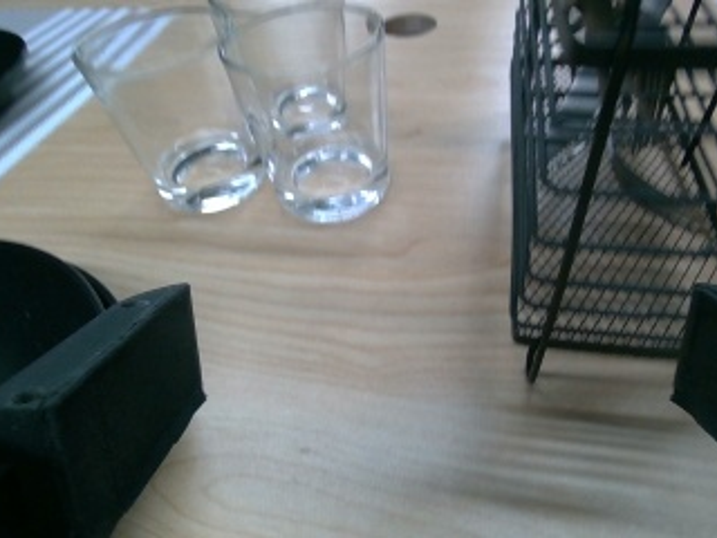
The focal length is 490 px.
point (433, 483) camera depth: 16.2 centimeters
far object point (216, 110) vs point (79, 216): Point (79, 216)
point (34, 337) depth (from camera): 20.7 centimeters
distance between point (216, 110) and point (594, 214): 19.1 centimeters
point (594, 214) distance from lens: 23.3 centimeters
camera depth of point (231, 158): 25.8 centimeters
